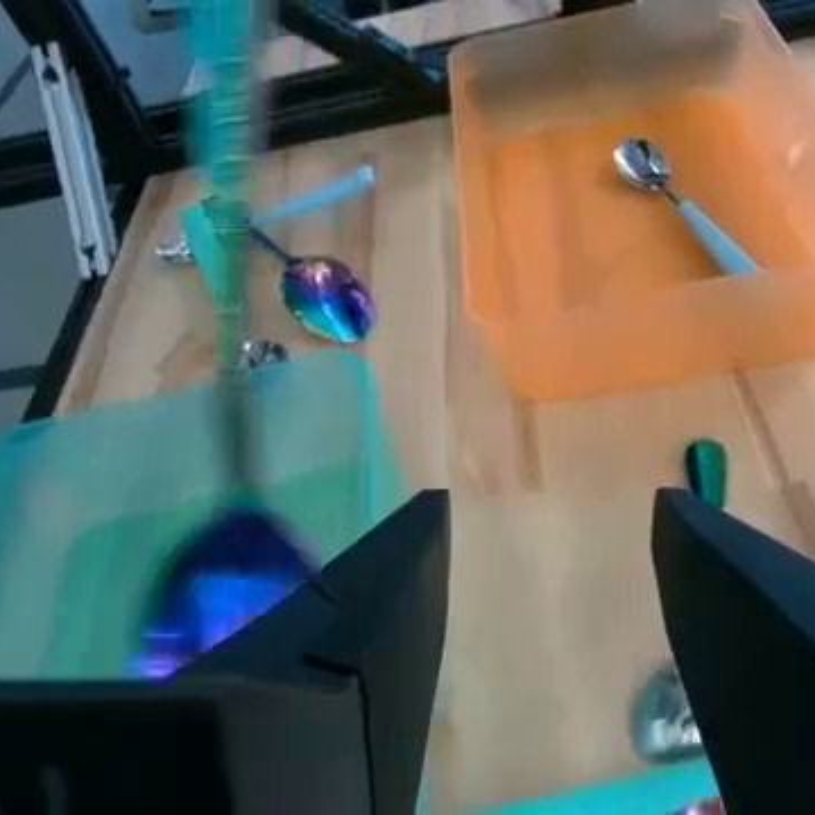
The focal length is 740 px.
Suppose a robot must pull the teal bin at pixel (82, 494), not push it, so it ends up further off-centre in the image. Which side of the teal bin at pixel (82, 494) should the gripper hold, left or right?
left
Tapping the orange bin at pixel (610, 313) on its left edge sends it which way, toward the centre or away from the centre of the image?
away from the centre
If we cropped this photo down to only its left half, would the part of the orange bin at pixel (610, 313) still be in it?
no
